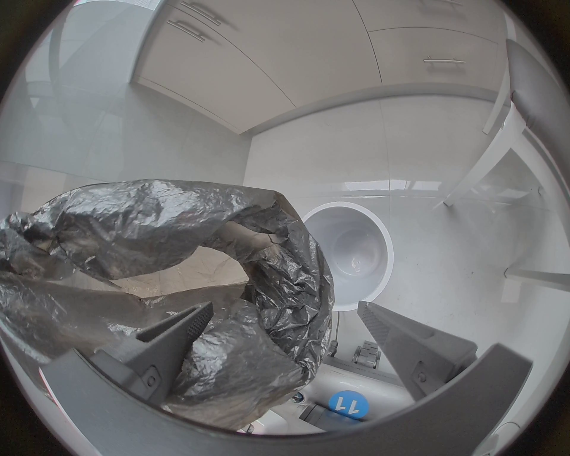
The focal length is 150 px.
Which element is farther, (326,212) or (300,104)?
(300,104)

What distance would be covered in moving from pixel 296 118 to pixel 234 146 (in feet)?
1.303

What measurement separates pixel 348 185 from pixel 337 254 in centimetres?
26.3

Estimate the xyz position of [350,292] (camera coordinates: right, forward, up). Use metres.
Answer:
(0.173, 0.363, -0.168)

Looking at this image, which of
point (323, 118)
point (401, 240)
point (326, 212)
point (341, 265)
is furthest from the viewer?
point (323, 118)

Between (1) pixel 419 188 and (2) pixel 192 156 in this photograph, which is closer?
(1) pixel 419 188

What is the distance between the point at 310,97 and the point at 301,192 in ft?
1.369

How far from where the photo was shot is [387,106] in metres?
0.457

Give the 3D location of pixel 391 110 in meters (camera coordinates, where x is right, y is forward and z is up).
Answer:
(0.440, 0.448, 0.479)

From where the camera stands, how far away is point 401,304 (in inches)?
15.40

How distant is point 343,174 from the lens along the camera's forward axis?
55.8cm

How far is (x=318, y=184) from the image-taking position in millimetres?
620

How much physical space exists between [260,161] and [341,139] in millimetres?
470

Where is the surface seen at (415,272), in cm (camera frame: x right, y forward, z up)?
(41.6, 38.1, -14.0)

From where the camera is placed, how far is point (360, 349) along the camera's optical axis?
378 mm

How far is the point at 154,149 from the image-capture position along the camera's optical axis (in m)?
0.487

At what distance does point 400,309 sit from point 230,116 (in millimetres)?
1111

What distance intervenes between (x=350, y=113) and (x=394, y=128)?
0.214 meters

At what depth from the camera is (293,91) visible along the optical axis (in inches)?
19.59

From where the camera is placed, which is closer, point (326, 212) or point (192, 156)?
point (326, 212)

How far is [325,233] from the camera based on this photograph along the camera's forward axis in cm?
46.5

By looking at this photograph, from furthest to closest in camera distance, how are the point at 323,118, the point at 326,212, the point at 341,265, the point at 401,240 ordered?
the point at 323,118, the point at 341,265, the point at 401,240, the point at 326,212

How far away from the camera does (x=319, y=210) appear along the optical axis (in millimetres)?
340
